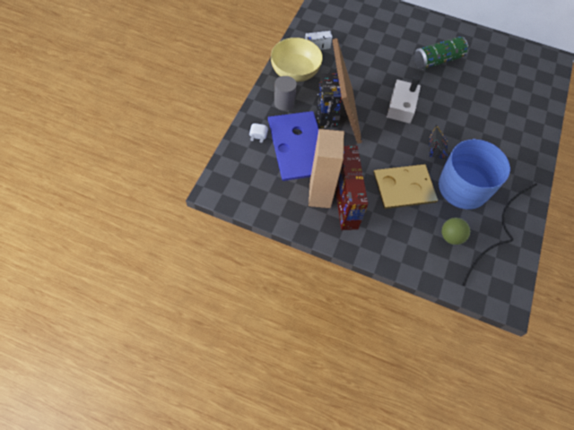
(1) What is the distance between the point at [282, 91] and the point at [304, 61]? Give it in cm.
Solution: 17.8 cm
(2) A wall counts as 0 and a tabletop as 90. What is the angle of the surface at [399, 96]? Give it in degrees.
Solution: 90°
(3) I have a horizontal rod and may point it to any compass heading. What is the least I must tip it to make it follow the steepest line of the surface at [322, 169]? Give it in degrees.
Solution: 90°
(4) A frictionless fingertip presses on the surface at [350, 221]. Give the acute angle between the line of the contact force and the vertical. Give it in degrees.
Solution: 90°
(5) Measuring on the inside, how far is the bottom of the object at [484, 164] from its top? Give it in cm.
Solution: 9.2 cm
